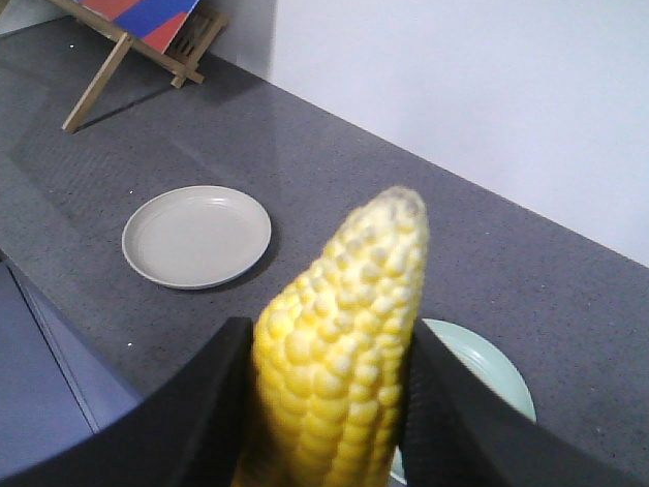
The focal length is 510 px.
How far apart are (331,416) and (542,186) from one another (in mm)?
788

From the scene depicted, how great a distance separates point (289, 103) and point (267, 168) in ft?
0.729

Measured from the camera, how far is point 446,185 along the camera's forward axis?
2.850ft

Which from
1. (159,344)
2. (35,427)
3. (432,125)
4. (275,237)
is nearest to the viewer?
(159,344)

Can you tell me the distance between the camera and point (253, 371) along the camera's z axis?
0.110 metres

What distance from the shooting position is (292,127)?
97.3cm

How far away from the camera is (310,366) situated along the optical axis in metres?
0.100

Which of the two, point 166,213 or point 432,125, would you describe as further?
point 432,125

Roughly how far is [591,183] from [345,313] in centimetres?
75.6

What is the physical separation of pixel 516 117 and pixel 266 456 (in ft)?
2.509

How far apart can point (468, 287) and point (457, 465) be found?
655mm

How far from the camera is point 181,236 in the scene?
73.7 centimetres

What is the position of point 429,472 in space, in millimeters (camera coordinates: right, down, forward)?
(18, 40, 91)

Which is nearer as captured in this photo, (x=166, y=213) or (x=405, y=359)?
(x=405, y=359)

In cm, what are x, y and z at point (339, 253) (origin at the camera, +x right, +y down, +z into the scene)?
(0.3, 0.2, 10.5)

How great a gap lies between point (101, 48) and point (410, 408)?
1254 mm

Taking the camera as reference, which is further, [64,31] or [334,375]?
[64,31]

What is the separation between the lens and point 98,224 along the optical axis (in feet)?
2.478

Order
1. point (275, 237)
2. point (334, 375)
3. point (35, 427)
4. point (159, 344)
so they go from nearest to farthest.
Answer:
point (334, 375)
point (159, 344)
point (275, 237)
point (35, 427)

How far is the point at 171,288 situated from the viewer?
679mm

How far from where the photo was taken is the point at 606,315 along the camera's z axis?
2.253ft

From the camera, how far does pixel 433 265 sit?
2.393ft

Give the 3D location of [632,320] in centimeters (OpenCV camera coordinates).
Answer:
(40.6, 10.1, 68.5)
